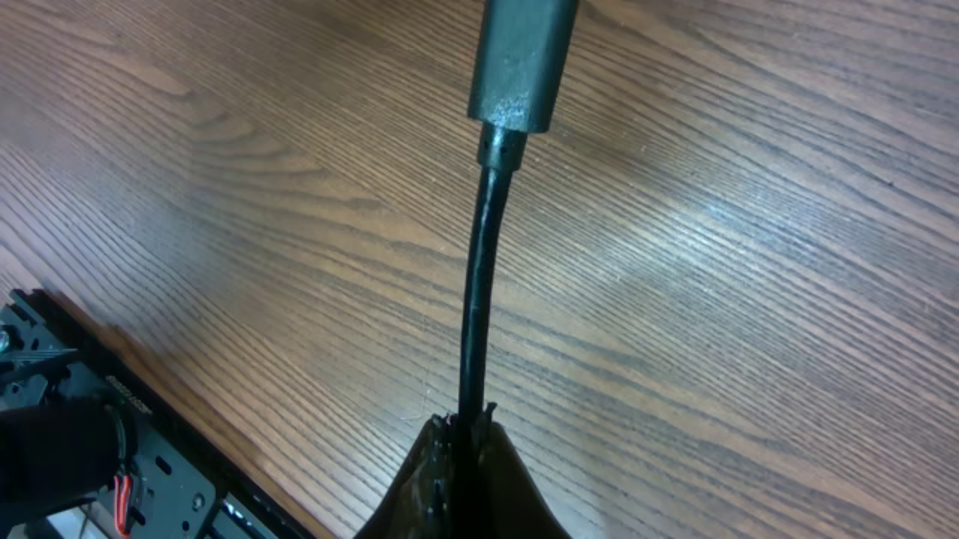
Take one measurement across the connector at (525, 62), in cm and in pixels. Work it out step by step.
Real size ~ 1.3 cm
Opposite edges: (476, 53), (562, 69)
Size in the image = sqrt((562 - 476)**2 + (69 - 53)**2) = 87 px
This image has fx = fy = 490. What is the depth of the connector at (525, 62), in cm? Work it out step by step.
Distance = focal length * real size / size in the image = 490 * 1.3 / 87 = 7.3 cm
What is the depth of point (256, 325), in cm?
32.7
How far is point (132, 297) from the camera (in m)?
0.364
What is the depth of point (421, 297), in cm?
29.1
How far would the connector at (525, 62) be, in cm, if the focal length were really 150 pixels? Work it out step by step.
Distance = focal length * real size / size in the image = 150 * 1.3 / 87 = 2.2 cm
